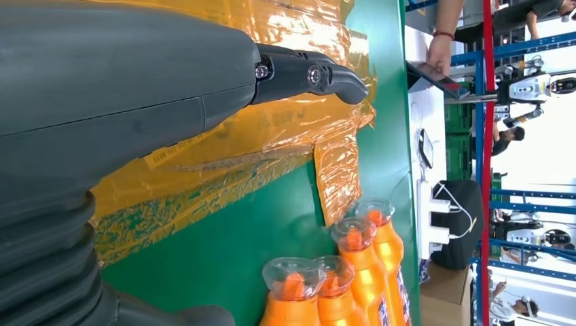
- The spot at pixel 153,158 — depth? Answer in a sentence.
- The camera is separated from the spot at pixel 153,158 by 211 millimetres.
